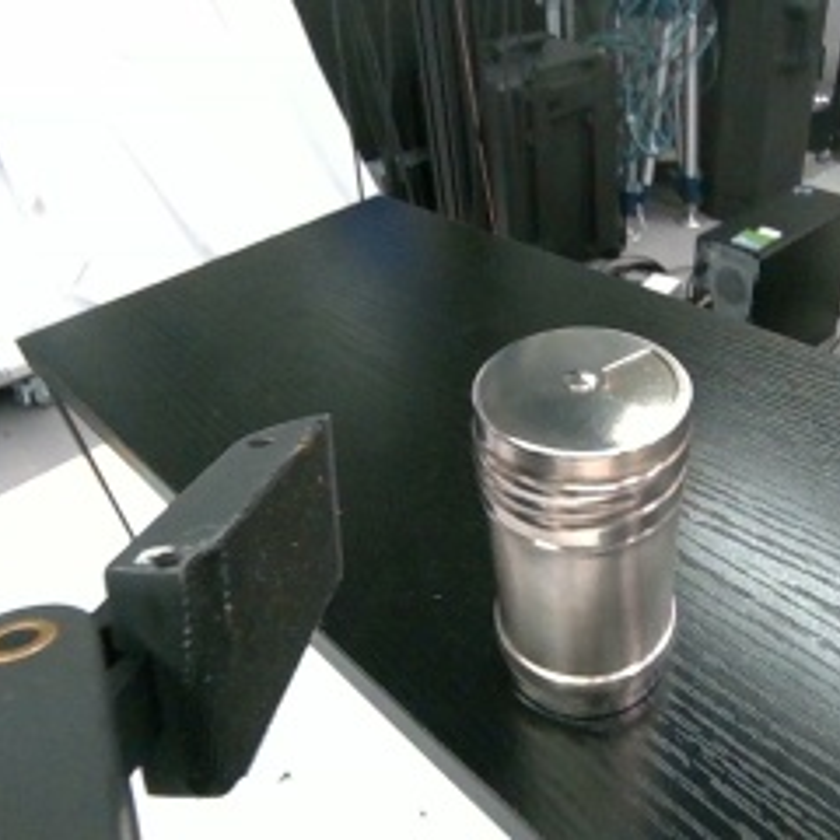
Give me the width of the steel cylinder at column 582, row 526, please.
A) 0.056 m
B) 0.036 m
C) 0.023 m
B
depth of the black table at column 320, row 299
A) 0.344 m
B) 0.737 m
A
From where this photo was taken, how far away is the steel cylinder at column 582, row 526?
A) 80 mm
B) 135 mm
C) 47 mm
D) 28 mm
B
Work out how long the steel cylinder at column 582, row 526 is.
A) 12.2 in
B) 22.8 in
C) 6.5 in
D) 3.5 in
D
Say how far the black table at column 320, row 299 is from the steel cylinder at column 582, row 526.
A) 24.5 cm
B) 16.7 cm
A
